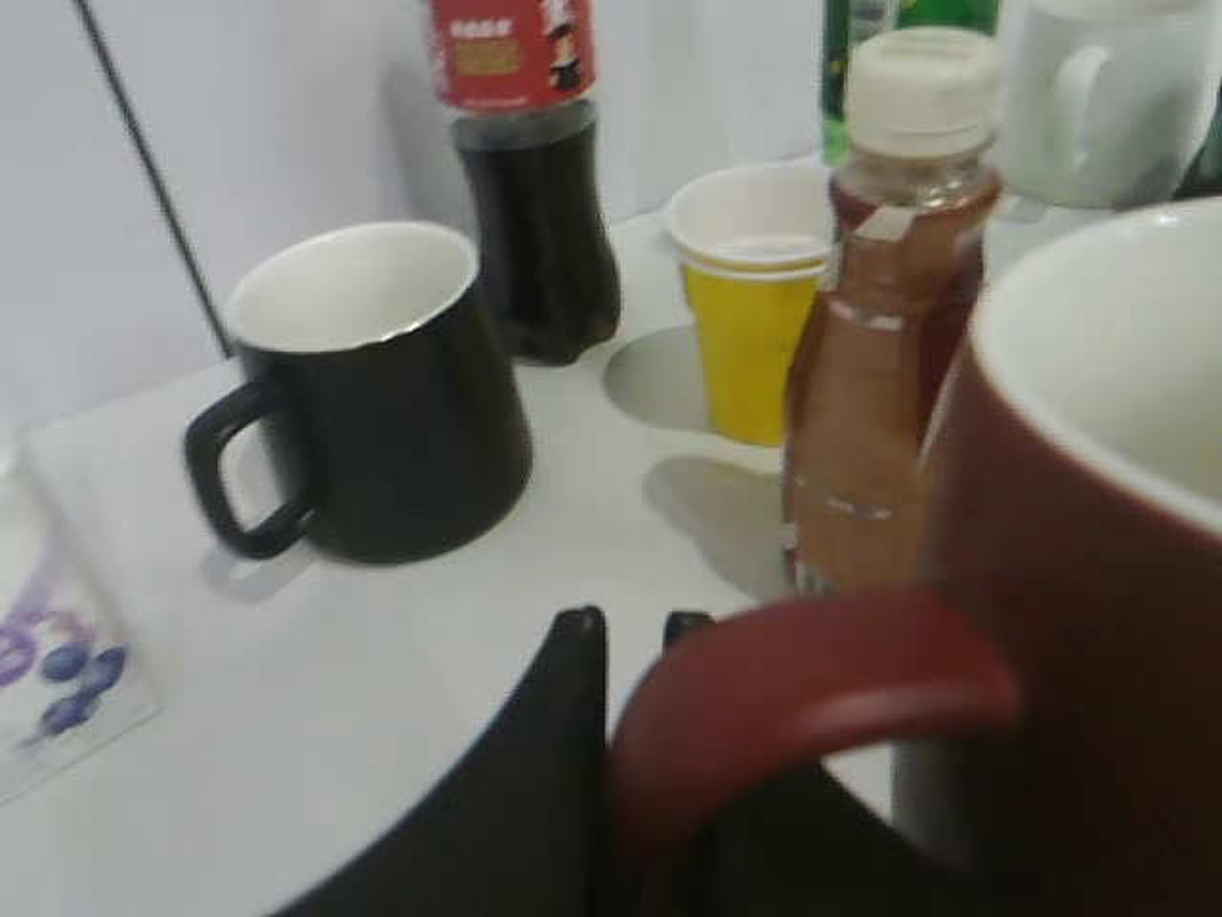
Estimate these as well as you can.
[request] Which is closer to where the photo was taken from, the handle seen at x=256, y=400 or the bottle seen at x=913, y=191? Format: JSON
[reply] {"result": "bottle"}
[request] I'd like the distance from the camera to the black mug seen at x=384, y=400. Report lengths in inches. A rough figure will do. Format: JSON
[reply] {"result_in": 11}
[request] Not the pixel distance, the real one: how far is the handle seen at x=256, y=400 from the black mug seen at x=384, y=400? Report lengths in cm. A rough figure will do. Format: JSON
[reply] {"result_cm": 4}
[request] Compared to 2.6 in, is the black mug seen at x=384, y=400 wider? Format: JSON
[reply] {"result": true}
